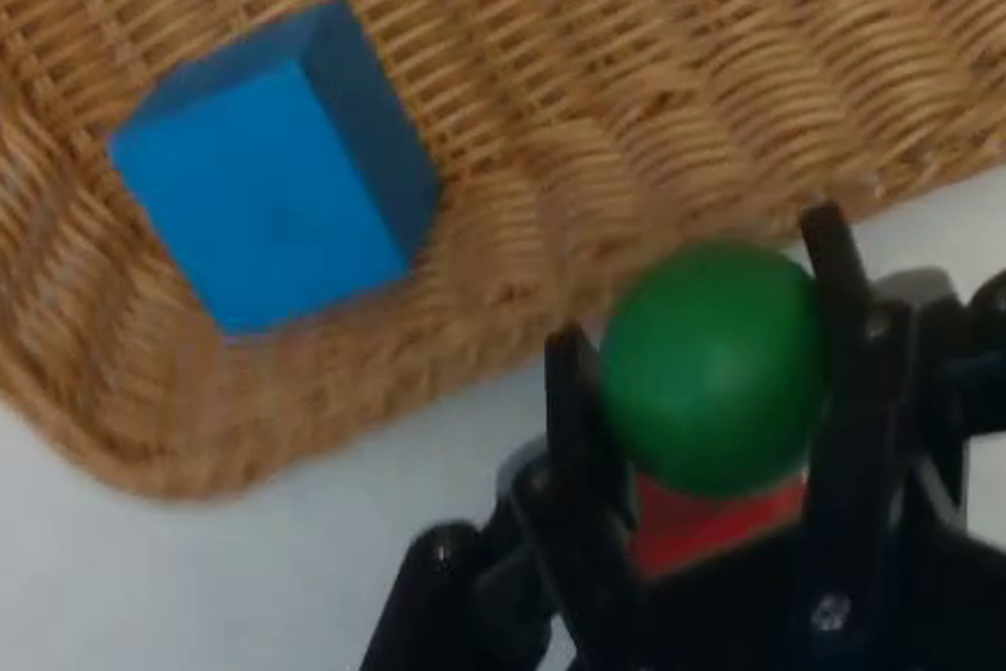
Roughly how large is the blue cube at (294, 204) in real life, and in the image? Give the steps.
Real size ≈ 6.4 cm
Edges: (216, 54), (343, 298)
Size in pixels = √((343 - 216)² + (298 - 54)²) = 275 px
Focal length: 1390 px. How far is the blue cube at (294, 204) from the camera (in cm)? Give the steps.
Distance from the camera = focal length · real size / size in pixels = 1390 · 6.4 / 275 = 32.3 cm
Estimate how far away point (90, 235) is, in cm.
36.4
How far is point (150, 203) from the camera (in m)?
0.309
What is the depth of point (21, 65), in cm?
34.8
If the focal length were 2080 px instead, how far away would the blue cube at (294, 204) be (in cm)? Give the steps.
Distance from the camera = focal length · real size / size in pixels = 2080 · 6.4 / 275 = 48.4 cm
